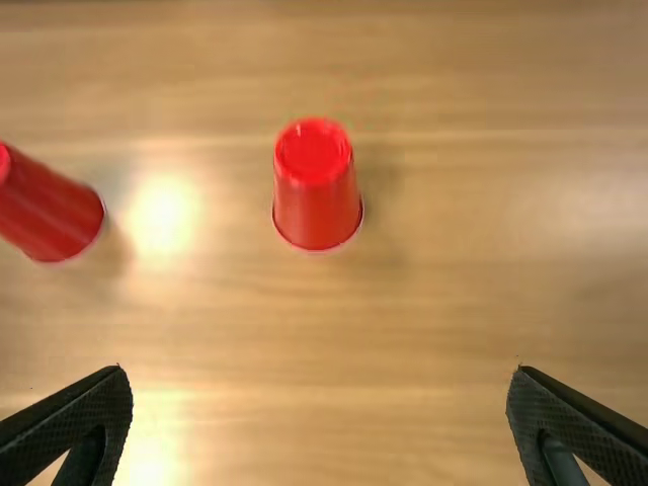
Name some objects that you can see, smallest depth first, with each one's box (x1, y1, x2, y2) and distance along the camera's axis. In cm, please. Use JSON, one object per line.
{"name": "red plastic cup", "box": [272, 118, 362, 251], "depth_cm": 32.5}
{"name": "red plastic cup", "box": [0, 143, 105, 262], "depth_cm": 36.3}

